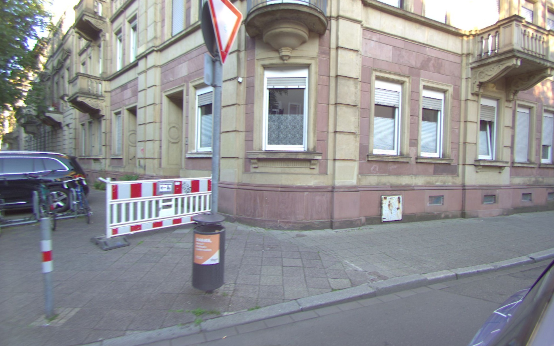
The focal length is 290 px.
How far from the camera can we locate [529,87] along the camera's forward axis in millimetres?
9636

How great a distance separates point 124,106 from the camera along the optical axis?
12.2 m

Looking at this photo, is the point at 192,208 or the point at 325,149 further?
the point at 192,208

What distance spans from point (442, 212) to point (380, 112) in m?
3.20

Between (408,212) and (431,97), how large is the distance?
3.20m

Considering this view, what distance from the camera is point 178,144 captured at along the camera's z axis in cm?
999

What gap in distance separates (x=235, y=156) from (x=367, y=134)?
3209mm

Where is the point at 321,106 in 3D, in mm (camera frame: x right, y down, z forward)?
(1075, -1351, 6375)

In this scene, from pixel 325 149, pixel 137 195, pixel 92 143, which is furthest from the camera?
pixel 92 143

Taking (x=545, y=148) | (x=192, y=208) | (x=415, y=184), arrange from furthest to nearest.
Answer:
(x=545, y=148), (x=192, y=208), (x=415, y=184)

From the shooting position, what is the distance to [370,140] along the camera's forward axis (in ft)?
22.9

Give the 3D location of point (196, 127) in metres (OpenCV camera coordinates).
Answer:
(-2.26, -1.20, 8.47)

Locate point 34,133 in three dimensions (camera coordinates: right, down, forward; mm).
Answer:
(-25888, -3731, 31086)

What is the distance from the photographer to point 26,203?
7.63 meters

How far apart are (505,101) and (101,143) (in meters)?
16.3

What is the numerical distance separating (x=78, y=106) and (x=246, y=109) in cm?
1203

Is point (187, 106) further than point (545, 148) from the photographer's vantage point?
No

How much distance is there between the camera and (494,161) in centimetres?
848

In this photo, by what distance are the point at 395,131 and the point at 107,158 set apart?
12.7 m

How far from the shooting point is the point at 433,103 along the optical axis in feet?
26.3

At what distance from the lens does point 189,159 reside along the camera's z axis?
8504mm

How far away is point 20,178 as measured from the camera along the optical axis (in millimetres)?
7562

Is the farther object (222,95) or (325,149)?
(325,149)
